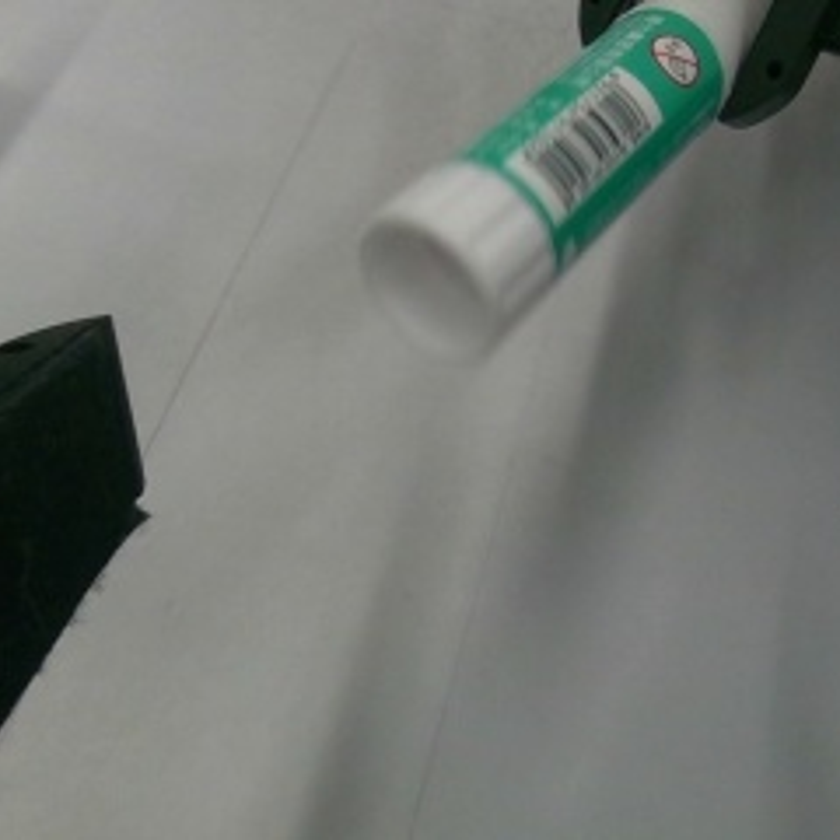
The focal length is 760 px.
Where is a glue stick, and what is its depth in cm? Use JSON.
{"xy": [495, 222], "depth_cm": 10.7}
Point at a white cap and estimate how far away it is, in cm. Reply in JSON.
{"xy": [456, 246], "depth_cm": 10.6}
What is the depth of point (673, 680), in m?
0.181
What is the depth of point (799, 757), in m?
0.175
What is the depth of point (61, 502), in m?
0.075
